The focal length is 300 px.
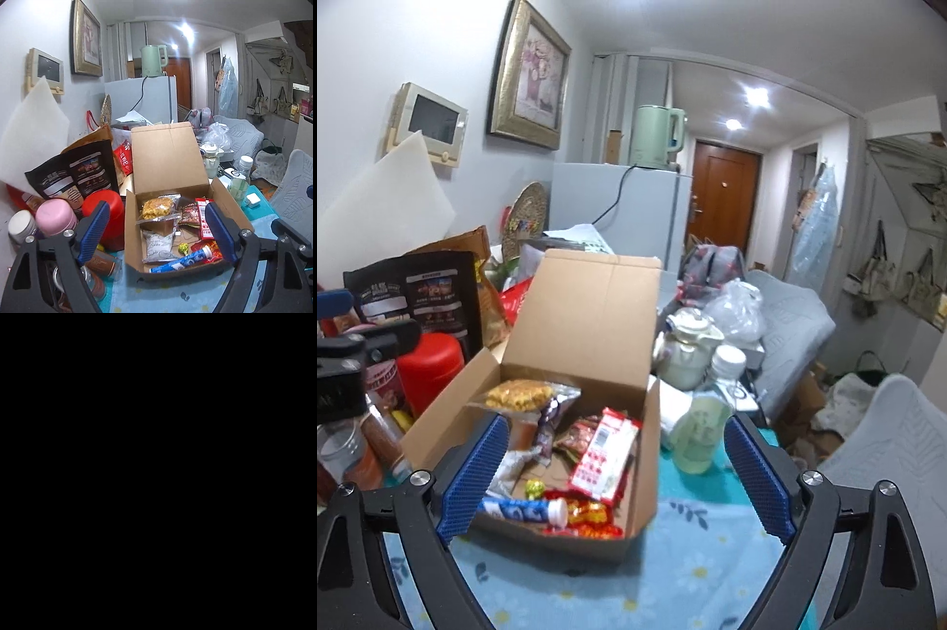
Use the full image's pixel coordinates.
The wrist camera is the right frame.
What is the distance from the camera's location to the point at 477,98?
557 millimetres

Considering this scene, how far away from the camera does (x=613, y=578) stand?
231mm

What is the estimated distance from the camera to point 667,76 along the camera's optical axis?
1313 mm

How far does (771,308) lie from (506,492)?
0.798 metres

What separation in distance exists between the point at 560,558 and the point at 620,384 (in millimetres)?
257

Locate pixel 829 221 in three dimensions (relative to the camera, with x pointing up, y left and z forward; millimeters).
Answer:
(671, -1383, 1676)

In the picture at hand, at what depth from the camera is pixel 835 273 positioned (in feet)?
5.191

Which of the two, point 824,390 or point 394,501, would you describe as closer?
point 394,501

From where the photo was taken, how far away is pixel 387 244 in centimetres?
39.9

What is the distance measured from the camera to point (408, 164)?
1.318 feet

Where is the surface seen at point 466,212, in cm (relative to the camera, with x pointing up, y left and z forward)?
(28.2, 44.0, 68.3)

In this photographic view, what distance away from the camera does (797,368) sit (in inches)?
22.95

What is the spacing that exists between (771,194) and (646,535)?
363.5 centimetres

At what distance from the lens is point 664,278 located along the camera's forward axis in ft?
2.700

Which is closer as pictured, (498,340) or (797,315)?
(498,340)

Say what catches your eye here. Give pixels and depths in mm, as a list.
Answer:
- pale green bottle [698, 436]: 365 mm
- bench [671, 572]: 242 mm
- red wrapped bar [607, 456]: 344 mm
- blue-and-white tube [524, 510]: 254 mm

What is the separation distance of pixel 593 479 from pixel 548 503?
0.065 metres

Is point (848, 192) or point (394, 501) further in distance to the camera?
point (848, 192)
